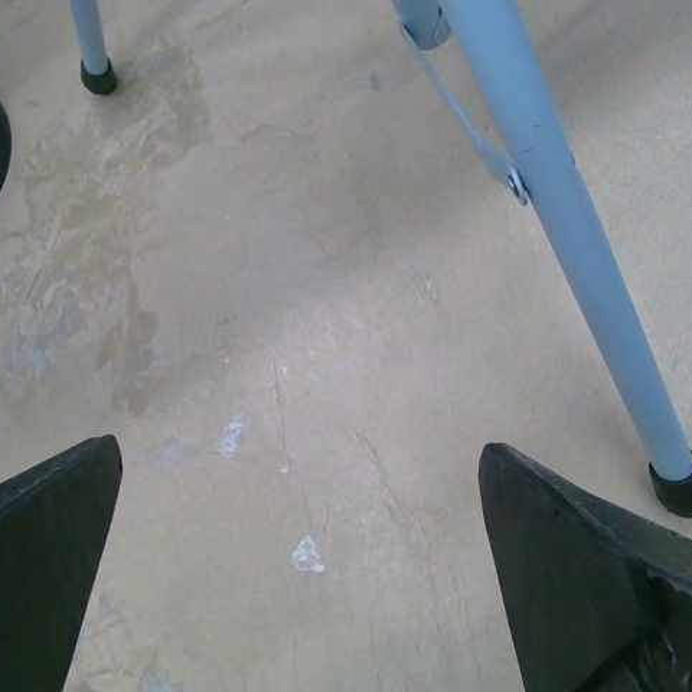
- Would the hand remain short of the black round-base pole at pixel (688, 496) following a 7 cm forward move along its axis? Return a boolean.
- False
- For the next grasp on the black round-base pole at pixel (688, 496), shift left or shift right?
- Right
